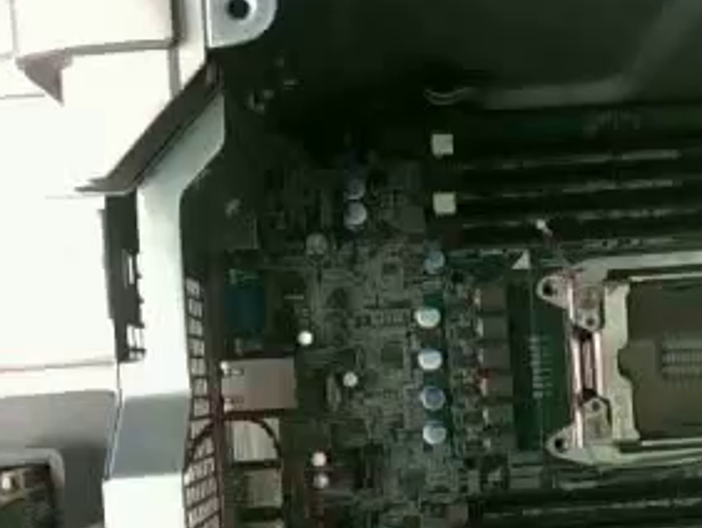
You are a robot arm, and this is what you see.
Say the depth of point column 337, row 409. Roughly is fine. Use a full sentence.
From where the picture was taken, point column 337, row 409 is about 35 centimeters away.

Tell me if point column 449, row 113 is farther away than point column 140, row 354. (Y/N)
Y.

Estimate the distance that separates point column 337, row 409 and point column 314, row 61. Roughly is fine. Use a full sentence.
Point column 337, row 409 and point column 314, row 61 sit about 12 centimeters from each other.

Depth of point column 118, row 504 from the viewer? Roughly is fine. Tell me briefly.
The camera depth at point column 118, row 504 is 20 centimeters.

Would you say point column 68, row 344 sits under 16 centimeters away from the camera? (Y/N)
N.

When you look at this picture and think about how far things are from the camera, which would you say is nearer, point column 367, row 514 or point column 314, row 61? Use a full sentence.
When point column 367, row 514 and point column 314, row 61 are compared by distance to the camera, the closer is point column 314, row 61.

